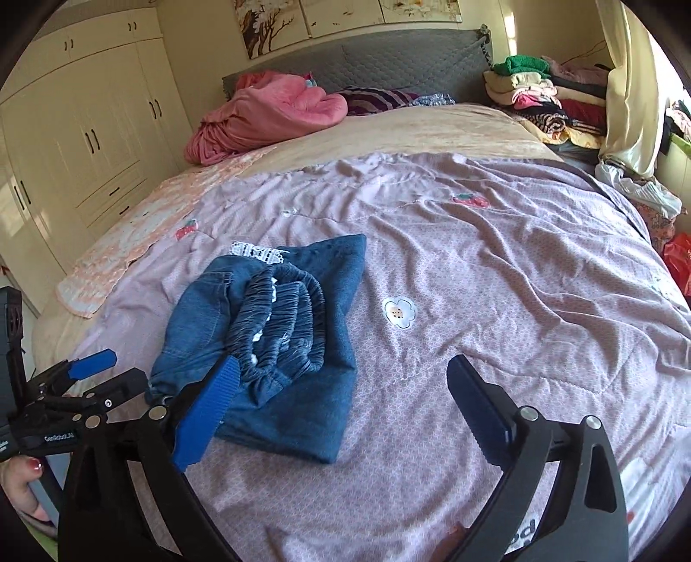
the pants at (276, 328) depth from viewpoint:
19.1 cm
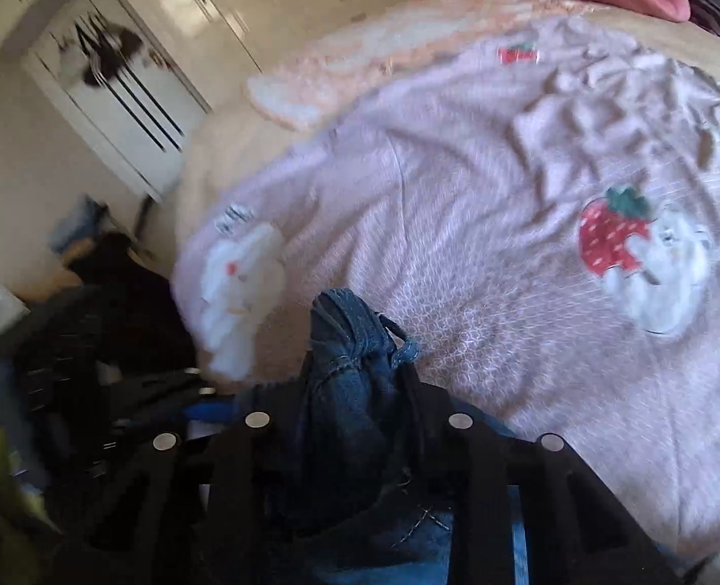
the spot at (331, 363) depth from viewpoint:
10.9 cm
